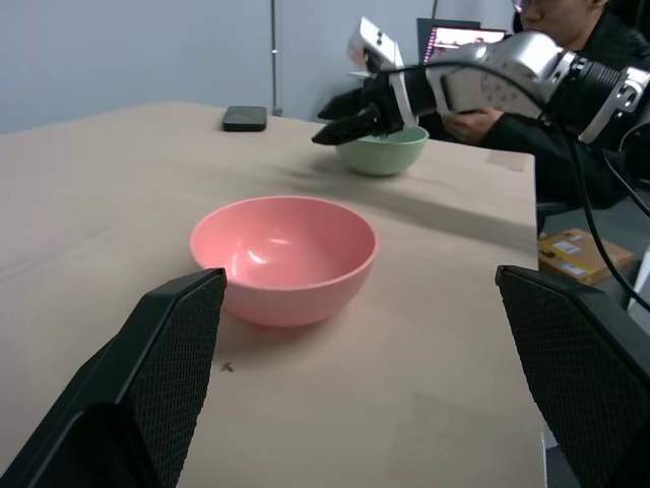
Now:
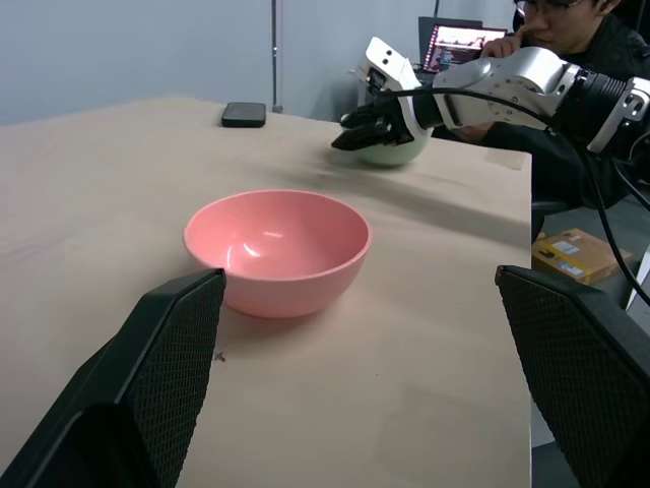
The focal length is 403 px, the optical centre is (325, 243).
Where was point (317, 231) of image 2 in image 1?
[322, 238]
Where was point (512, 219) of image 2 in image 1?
[517, 222]
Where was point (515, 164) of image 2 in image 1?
[517, 165]
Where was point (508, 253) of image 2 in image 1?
[514, 258]
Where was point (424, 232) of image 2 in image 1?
[428, 237]
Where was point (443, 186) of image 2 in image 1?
[446, 190]
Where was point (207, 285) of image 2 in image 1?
on the gripper
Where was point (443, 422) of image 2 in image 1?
[452, 432]
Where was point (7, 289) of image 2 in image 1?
[12, 300]
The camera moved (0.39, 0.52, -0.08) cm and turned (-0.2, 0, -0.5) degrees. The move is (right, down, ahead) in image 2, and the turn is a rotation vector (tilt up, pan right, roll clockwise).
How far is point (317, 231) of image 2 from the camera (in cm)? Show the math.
In image 1: (322, 238)
Lens distortion: small
Without the rotation = (322, 238) rotated by (0.2, 0, 0.5) degrees = (322, 237)
Shift in y = 237 − 231 = 6 px, too small to triangulate
Depth ≈ 34.3 cm
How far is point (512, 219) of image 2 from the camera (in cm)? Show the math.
In image 1: (517, 222)
Lens distortion: small
Without the rotation = (517, 222) rotated by (0.2, 0, 0.5) degrees = (517, 222)
Shift in x = 517 − 512 = 5 px, too small to triangulate
Depth ≈ 44.8 cm
